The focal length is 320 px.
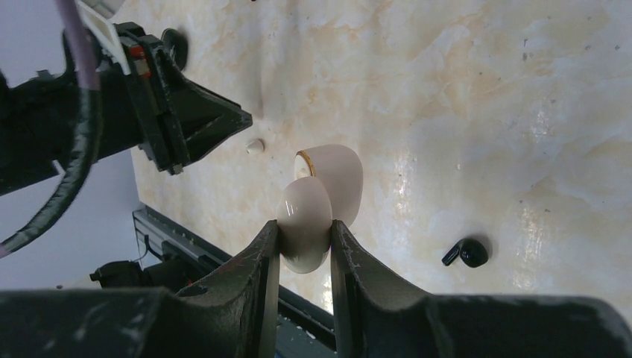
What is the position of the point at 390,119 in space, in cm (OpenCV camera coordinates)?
(5.2, -4.3, 22.8)

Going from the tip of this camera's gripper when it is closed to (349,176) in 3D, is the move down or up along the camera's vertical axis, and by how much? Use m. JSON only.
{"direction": "up", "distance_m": 0.023}

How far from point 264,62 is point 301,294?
24.3cm

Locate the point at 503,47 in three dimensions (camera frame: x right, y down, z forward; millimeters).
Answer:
(100, -71, 170)

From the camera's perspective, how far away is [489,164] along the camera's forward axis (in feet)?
0.610

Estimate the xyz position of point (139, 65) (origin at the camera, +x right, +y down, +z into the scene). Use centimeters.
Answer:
(-11.4, -7.5, 20.6)

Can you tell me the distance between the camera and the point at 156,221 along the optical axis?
2.247 ft

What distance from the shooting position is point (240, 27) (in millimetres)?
332

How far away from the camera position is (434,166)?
21.0 cm

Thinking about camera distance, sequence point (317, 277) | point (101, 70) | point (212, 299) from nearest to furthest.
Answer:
point (212, 299)
point (101, 70)
point (317, 277)

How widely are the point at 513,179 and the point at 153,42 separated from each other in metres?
0.237

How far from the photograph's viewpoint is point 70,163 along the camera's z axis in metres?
0.202

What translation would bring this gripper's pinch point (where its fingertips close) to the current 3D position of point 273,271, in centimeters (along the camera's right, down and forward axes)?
(-1.0, 0.8, -4.5)

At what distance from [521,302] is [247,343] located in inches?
1.97

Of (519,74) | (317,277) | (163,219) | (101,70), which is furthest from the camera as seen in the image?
(163,219)

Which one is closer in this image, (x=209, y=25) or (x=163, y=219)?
(x=209, y=25)

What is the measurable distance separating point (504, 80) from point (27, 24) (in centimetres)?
81.6

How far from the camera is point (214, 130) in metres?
0.286

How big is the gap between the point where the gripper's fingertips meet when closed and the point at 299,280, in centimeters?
21.2

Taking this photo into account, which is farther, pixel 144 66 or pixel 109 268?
pixel 109 268

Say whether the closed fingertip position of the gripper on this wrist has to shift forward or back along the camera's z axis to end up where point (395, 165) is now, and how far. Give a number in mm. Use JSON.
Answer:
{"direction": "forward", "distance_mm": 82}

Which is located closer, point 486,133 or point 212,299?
point 212,299

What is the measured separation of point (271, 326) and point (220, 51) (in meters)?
0.344

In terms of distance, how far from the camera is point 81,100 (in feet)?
0.658

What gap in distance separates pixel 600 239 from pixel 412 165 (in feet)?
0.346

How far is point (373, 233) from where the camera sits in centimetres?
25.8

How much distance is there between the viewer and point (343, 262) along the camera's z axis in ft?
0.318
